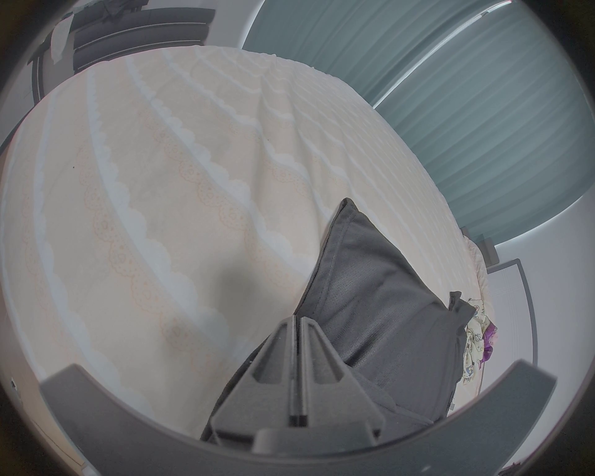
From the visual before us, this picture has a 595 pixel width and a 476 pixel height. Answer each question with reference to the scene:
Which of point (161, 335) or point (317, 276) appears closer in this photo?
point (161, 335)

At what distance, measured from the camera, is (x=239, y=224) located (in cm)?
11.7

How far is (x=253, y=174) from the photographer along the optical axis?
0.448 ft

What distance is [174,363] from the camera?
6.5cm

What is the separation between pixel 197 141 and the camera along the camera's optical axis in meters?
0.125

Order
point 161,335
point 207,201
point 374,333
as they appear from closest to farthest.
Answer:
point 161,335 < point 207,201 < point 374,333

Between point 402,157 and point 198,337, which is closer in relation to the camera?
point 198,337

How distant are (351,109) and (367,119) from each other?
9.6 centimetres

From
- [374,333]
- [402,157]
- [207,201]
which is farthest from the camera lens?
[402,157]

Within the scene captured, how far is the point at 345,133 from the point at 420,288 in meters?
0.331

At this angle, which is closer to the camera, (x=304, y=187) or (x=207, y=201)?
(x=207, y=201)

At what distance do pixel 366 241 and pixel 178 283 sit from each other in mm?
175

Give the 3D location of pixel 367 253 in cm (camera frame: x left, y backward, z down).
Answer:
(-7.8, -16.8, 1.7)

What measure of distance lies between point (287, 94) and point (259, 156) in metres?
0.223

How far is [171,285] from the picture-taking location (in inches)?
3.22

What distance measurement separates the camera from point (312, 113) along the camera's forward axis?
0.870 ft

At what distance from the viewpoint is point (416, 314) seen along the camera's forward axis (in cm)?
18.0

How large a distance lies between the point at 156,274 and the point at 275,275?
8.2 cm

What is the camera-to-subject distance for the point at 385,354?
5.19 inches

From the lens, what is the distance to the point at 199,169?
117 millimetres

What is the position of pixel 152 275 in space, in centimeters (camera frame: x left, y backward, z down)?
(8.9, -7.8, 2.2)

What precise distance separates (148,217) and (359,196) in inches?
9.37

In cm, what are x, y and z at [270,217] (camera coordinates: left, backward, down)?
(2.3, -13.6, -1.9)
